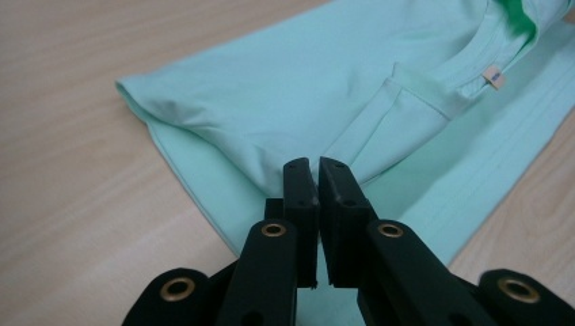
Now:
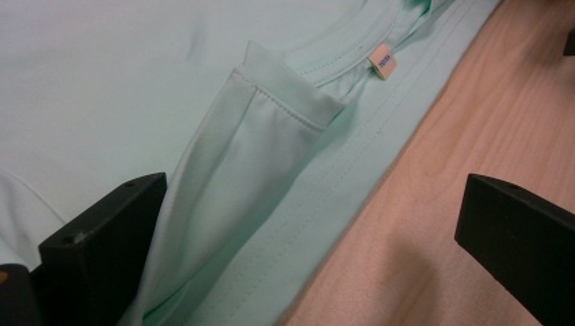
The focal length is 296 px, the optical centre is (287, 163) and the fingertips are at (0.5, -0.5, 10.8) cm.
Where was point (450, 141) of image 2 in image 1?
[559, 194]
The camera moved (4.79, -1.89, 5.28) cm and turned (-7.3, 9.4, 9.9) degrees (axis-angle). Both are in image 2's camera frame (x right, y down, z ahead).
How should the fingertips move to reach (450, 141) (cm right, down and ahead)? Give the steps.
In image 1: (559, 194)
Lens distortion: small
With the camera's turn undone = (559, 194) rotated by (7.3, -9.4, -9.9) degrees = (480, 117)
Disparity in x = 480 - 450 = 30 px
Pixels from centre = 480 - 287 = 193 px
Depth = (focal length * move right - pixels from centre * move ahead) / disparity = (296 * 4.79 - 193 * 5.28) / 30 = (1417.84 - 1019.04) / 30 = 398.8 / 30 = 13.3 cm
Right of the camera = (x - centre x) * depth / focal length = (450 - 287) * 13.3 / 296 = 7.3 cm
Down from the camera = (y - centre y) * depth / focal length = (141 - 163) * 13.3 / 296 = -1.0 cm
Offset = (right, down, depth) - fingertips = (7.3, -1.0, 13.3) - (0.5, -0.5, 10.8) = (6.8, -0.5, 2.5) cm
Would closing now pinch that exact spot? no
